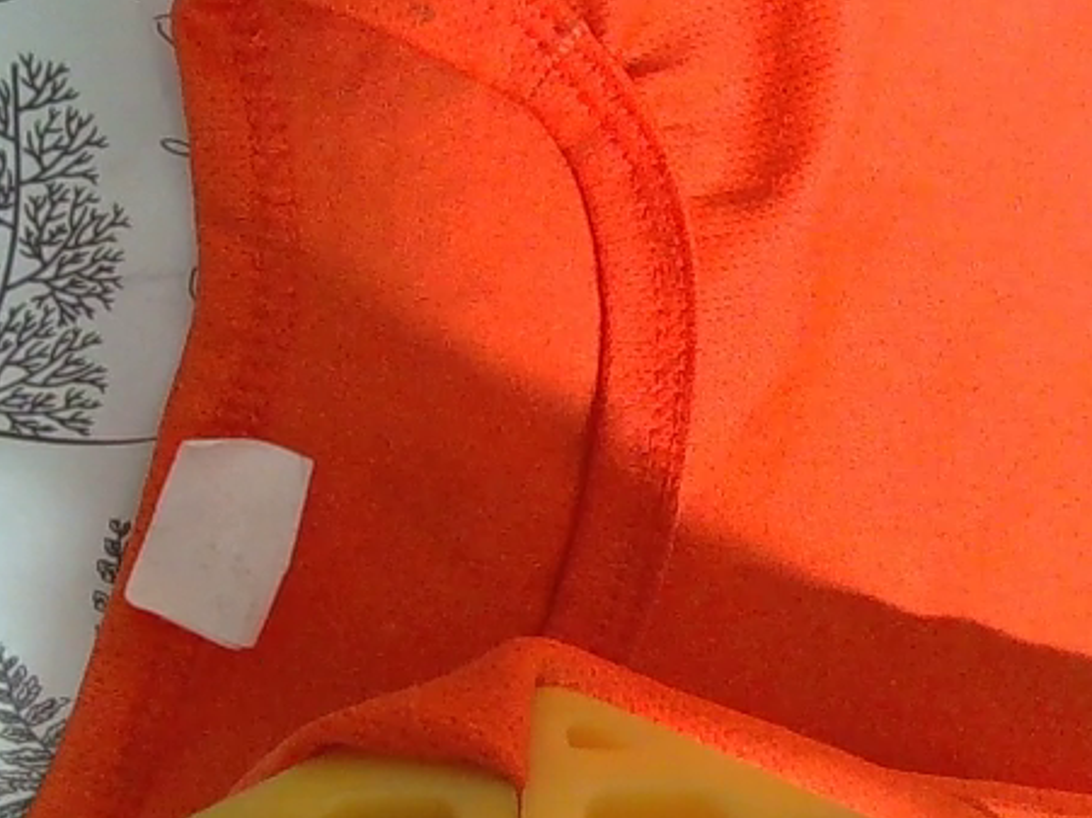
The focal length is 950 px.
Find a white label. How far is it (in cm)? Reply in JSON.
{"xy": [219, 540], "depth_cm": 12.5}
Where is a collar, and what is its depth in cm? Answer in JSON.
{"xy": [625, 269], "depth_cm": 14.4}
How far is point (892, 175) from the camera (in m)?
0.166
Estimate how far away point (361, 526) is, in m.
0.133
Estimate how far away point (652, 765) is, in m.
0.074
